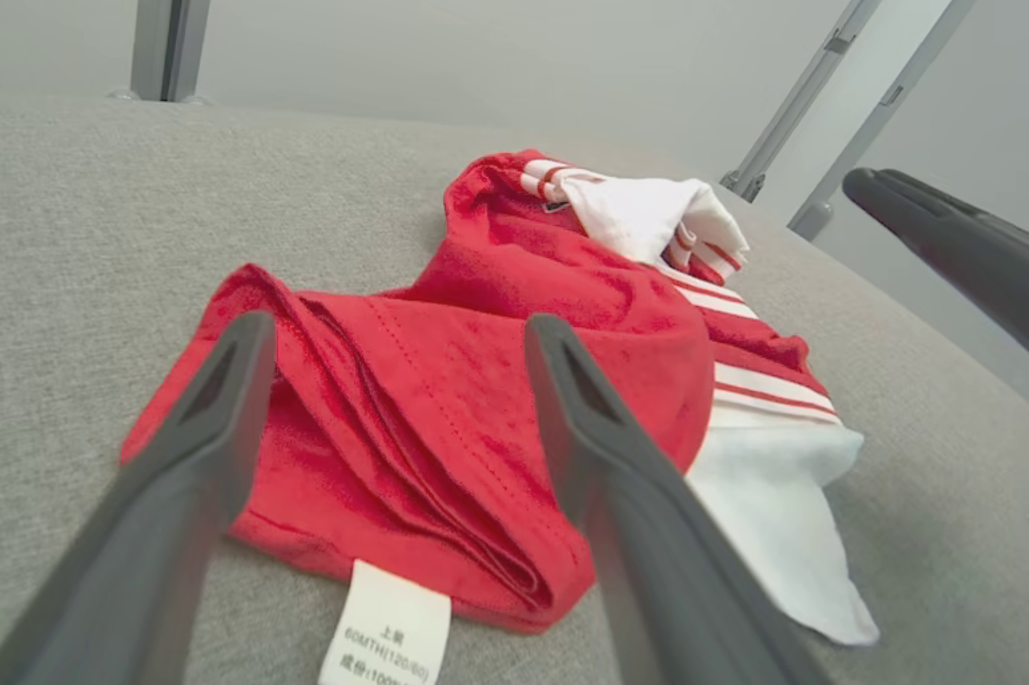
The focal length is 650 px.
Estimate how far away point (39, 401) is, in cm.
17.4
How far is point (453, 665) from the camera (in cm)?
15.8
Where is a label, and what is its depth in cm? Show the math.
Position in the image: (384, 644)
Opposite edges: (335, 631), (441, 666)
Apparent span = sqrt((441 - 335)**2 + (666 - 631)**2) = 112 px
True span ~ 2.6 cm
Depth = focal length * true span / apparent span = 650 * 2.6 / 112 = 15.1 cm
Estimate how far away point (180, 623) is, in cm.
7.0
